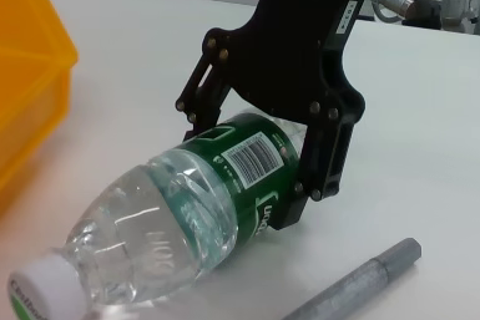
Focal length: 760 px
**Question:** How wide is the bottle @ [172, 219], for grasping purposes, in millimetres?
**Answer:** Approximately 53 millimetres

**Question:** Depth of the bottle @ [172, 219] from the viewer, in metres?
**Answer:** Approximately 0.313 metres

